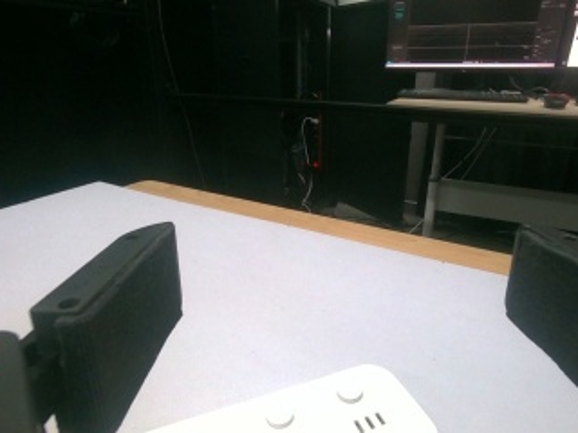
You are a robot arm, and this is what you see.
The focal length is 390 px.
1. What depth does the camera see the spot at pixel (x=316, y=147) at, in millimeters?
roughly 2381 millimeters
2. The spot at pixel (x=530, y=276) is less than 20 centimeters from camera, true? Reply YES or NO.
YES
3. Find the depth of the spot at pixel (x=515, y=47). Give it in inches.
roughly 58.8 inches
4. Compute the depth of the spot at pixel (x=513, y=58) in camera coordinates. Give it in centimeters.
roughly 150.6 centimeters
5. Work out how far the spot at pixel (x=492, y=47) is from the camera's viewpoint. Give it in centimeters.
roughly 152.7 centimeters
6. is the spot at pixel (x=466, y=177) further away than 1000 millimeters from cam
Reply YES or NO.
YES
